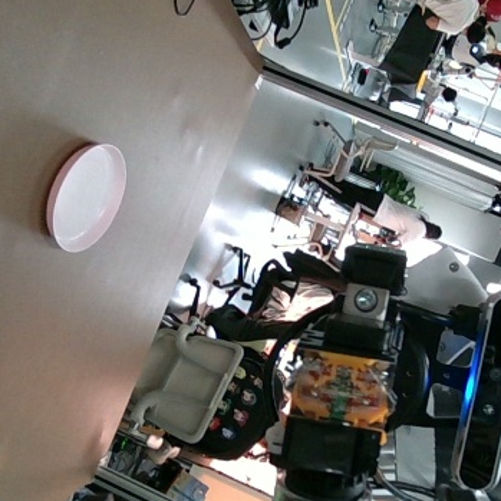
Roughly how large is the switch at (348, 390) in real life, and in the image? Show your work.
True size ≈ 5.9 cm
Edge pixels: (290, 380), (389, 397)
Size in the image = sqrt((389 - 290)^2 + (397 - 380)^2) = 100 px
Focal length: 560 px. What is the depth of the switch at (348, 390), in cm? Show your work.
Depth = focal length * true size / size in the image = 560 * 5.9 / 100 = 33.0 cm
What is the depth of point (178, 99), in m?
1.073
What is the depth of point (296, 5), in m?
1.301
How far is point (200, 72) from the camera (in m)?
1.110
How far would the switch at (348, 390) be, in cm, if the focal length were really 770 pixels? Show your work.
Depth = focal length * true size / size in the image = 770 * 5.9 / 100 = 45.4 cm
